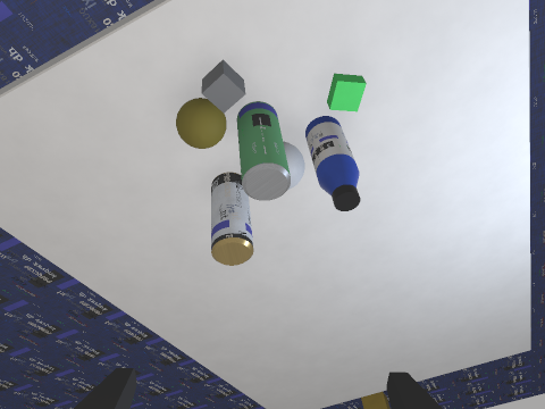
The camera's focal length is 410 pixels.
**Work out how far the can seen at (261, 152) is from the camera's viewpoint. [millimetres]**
437 mm.

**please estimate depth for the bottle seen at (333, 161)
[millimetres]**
476 mm.

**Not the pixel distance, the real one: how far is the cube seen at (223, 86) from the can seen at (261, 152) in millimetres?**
92 mm.

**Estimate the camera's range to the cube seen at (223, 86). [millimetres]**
462 mm.

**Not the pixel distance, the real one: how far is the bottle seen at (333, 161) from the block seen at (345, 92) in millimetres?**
93 mm.

